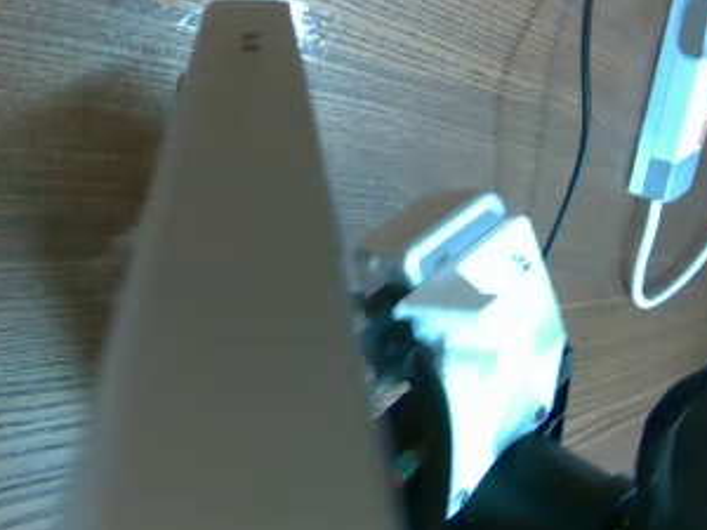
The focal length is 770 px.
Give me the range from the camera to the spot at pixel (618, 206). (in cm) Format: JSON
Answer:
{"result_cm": 53.1}
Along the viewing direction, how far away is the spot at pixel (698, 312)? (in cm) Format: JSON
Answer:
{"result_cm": 79.0}
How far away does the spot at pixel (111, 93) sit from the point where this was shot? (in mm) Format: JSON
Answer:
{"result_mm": 209}
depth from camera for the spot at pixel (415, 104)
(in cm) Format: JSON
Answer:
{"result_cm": 31.9}
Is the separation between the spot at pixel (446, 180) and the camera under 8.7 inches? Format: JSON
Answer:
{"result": false}
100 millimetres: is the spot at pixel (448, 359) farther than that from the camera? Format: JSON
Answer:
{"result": true}
